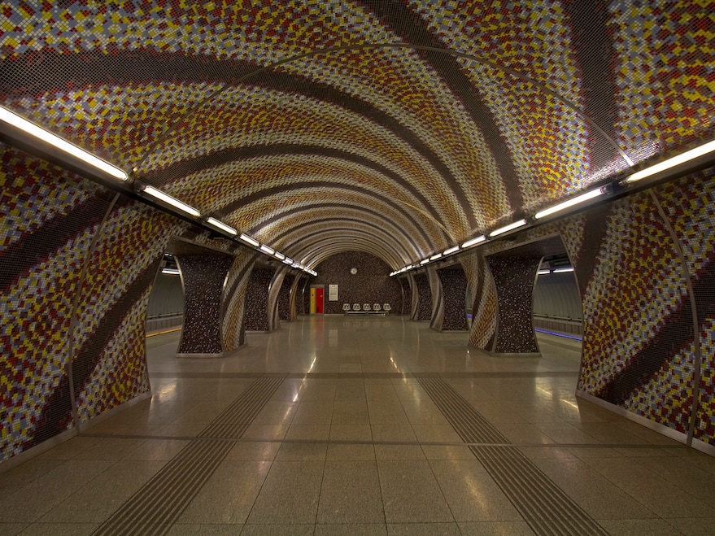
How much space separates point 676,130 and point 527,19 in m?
1.95

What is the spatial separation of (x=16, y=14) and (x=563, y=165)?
241 inches

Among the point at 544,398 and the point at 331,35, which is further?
the point at 544,398

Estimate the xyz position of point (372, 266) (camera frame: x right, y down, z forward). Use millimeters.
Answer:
(1451, -145, 32123)

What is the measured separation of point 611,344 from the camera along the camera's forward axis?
571cm

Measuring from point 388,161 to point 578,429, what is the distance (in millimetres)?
6188

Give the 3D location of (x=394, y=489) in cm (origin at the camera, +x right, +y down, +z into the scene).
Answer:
(37, 216, 335)

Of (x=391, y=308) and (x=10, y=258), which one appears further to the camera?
(x=391, y=308)

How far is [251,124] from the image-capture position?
5397mm

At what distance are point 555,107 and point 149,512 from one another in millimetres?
6024

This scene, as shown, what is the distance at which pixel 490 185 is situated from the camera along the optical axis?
6.84 meters

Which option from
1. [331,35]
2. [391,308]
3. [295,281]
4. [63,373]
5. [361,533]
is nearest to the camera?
[361,533]

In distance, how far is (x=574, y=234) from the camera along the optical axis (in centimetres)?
631

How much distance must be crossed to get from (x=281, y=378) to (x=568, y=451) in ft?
18.5

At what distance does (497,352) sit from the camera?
34.5 feet

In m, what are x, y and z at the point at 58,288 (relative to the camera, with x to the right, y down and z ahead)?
(-3.80, 0.26, 4.39)

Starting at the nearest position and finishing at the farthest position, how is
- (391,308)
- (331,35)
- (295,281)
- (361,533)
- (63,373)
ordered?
1. (361,533)
2. (331,35)
3. (63,373)
4. (295,281)
5. (391,308)

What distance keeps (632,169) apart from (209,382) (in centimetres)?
818

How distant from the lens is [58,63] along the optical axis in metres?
2.98

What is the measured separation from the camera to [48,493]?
334 centimetres

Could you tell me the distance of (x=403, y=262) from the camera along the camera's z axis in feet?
77.4

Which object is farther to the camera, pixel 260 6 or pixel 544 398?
pixel 544 398

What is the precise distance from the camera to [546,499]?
322cm
